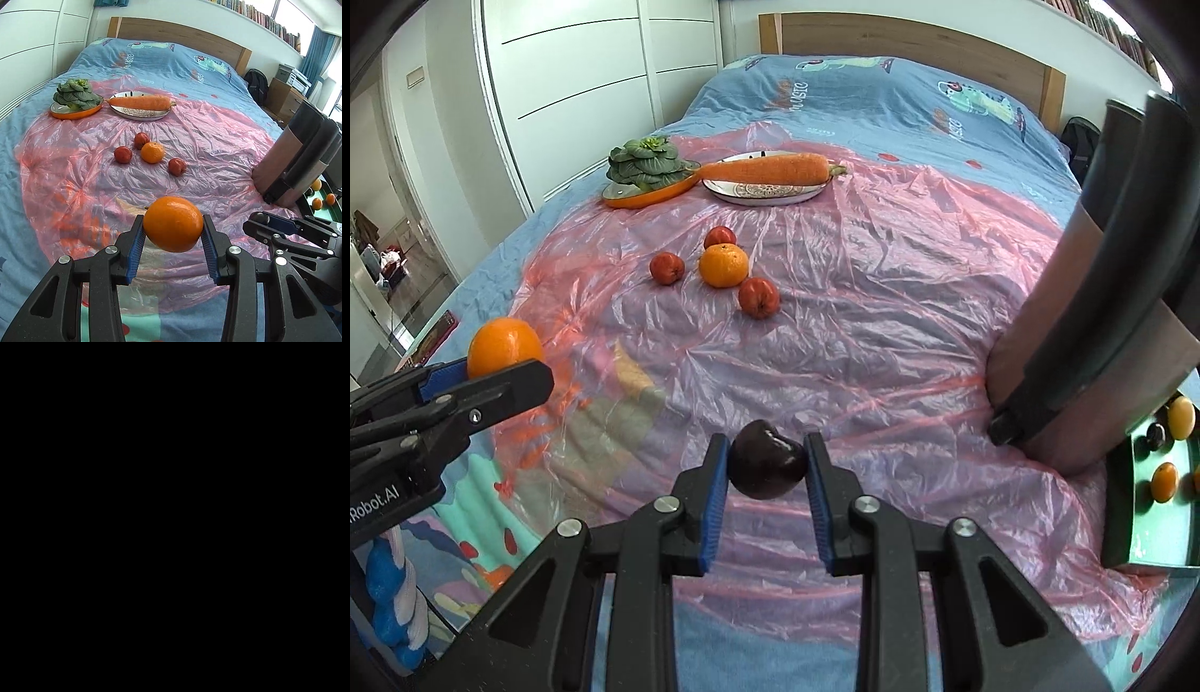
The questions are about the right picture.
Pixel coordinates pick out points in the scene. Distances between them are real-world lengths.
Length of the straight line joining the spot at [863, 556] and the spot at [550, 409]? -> I get 250 mm.
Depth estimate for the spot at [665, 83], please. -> 1022 mm, roughly.
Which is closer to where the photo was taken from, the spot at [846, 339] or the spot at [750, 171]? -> The spot at [846, 339].
